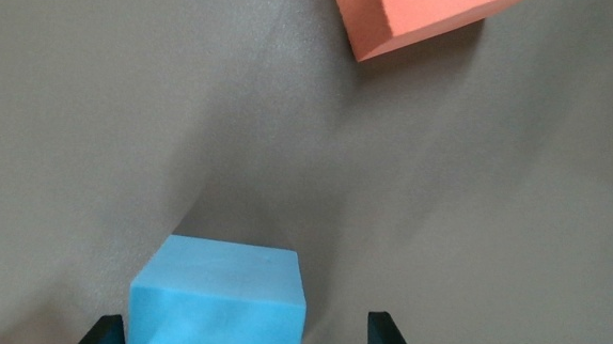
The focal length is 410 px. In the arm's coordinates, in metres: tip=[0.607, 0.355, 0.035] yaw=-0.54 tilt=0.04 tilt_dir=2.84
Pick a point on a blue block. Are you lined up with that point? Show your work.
Blue block: pixel (217, 328)
Going straight down, the gripper lands at: (246, 319)
Error right in the image ≈ -0.007 m
Error up in the image ≈ 0.008 m (measured parallel to the ground, though from here the point appears below the landing spot)
Image right, in the arm's axes = (cos(yaw), sin(yaw)) = (cos(-0.54), sin(-0.54)) = (0.858, -0.514)
Image up, in the arm's axes = (-sin(yaw), cos(yaw)) = (0.514, 0.858)
Move = error right · image right + error up · image up = -0.007 · (0.858, -0.514) + 0.008 · (0.514, 0.858) = (-0.002, 0.010) m
New position = tip + move = (0.607, 0.355) + (-0.002, 0.010) = (0.605, 0.365) m
Length of the move = √((-0.002)² + 0.010²) = 0.010 m
Lined up (within 0.02 m)? 0.010 < 0.02, so yes
